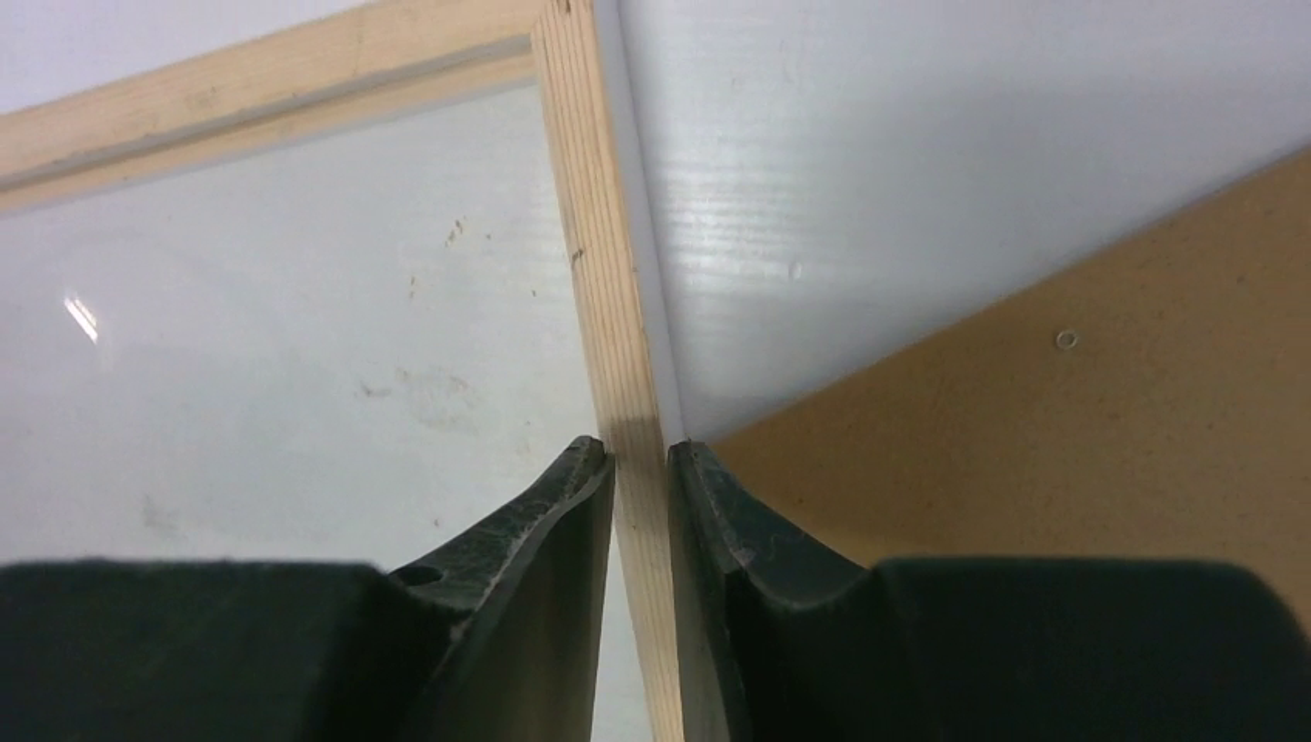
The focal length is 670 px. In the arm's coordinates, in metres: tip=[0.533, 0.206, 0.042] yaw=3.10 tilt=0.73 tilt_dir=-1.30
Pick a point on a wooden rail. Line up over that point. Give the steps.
Wooden rail: pixel (619, 342)
Spot straight below the gripper: (658, 429)
Gap right in the image ≈ -0.010 m
Gap up in the image ≈ 0.022 m
Image right, in the arm's axes = (cos(yaw), sin(yaw)) = (cos(3.10), sin(3.10)) = (-0.999, 0.042)
Image up, in the arm's axes = (-sin(yaw), cos(yaw)) = (-0.042, -0.999)
Move = gap right × image right + gap up × image up = -0.010 × (-0.999, 0.042) + 0.022 × (-0.042, -0.999) = (0.009, -0.022) m
Goal = tip + move = (0.533, 0.206) + (0.009, -0.022) = (0.542, 0.184) m
Length of the move = √(0.009² + (-0.022)²) = 0.024 m
Lined up before the move (within 0.02 m)? 0.024 ≥ 0.02, so no
